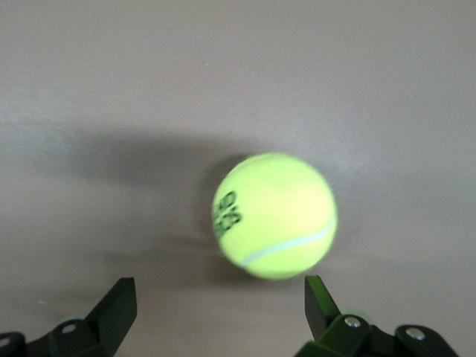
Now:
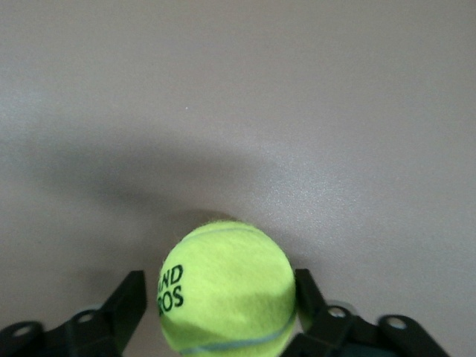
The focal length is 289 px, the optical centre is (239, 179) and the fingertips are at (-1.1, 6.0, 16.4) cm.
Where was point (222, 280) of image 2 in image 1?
[271, 194]
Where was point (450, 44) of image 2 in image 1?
out of view
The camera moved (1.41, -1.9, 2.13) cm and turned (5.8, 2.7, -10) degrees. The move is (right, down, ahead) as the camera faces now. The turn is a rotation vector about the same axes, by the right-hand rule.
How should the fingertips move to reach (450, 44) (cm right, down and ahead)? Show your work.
Same point in image 1: out of view, so can't triangulate
Depth by eye ≈ 18.7 cm
Right of the camera ≈ 13.8 cm
Down from the camera ≈ -8.9 cm
Offset = (right, down, depth) - fingertips = (13.8, -8.9, 18.7) - (-1.1, 6.0, 16.4) = (14.9, -14.9, 2.3) cm
Between the fingers? no
